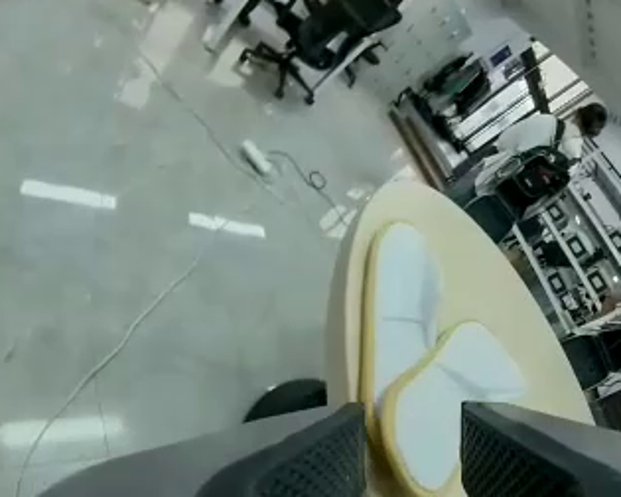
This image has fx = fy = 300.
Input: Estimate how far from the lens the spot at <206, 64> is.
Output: 1.83 meters
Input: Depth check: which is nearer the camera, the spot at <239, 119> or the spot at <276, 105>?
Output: the spot at <239, 119>
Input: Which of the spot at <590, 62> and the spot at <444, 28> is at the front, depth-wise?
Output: the spot at <590, 62>
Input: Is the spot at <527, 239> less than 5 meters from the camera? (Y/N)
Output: Y
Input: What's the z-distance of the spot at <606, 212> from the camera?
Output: 2.26 meters
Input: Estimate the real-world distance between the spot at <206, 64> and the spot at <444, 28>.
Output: 3.89 meters
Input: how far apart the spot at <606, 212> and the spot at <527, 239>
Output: 1.03 meters
